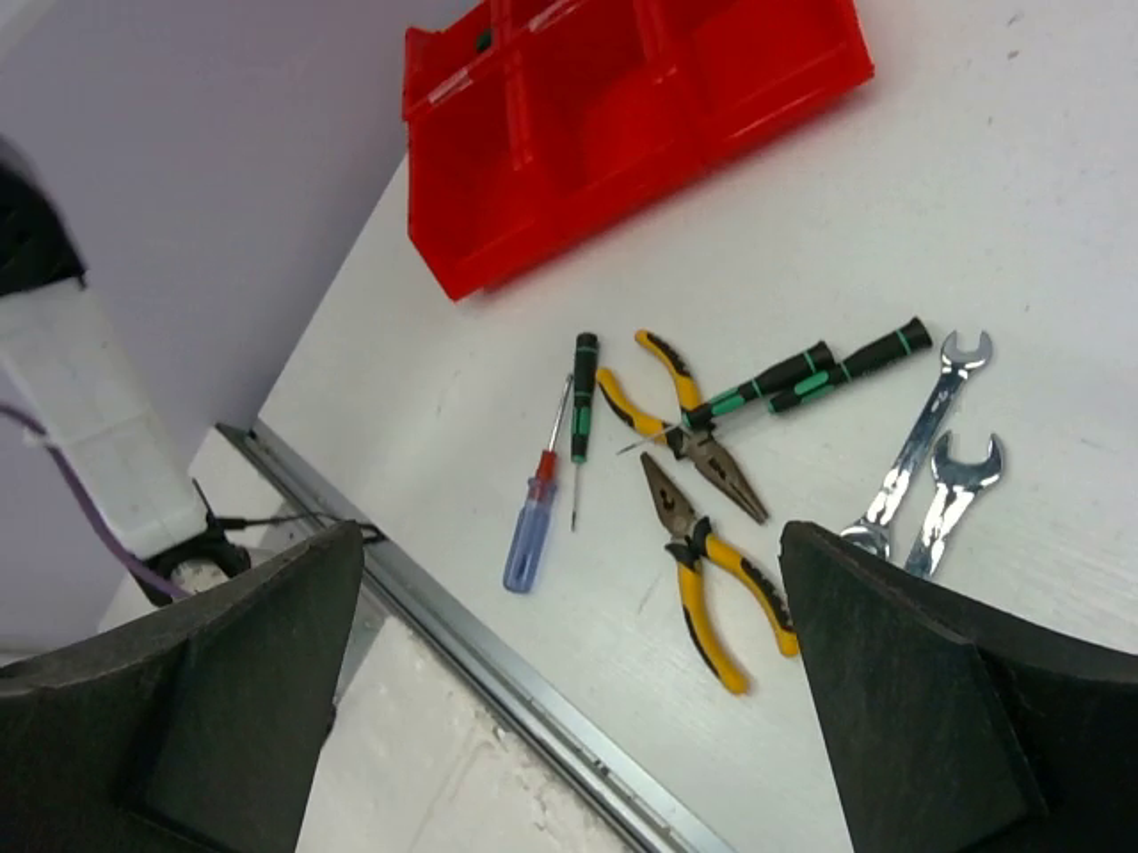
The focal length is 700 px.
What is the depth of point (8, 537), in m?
0.694
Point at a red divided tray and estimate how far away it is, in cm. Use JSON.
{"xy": [559, 114], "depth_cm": 60.2}
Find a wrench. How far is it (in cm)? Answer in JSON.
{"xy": [934, 413], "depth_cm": 38.2}
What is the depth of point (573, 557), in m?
0.483
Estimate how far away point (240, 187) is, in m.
0.711
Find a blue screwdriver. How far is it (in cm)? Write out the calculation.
Pixel: (530, 528)
Endpoints: (514, 592), (572, 379)
Size in the image = √((572 - 514)² + (592 - 379)²) = 221 px
Real size ≈ 16.3 cm
Distance = focal length · real size / size in the image = 700 · 16.3 / 221 = 51.6 cm
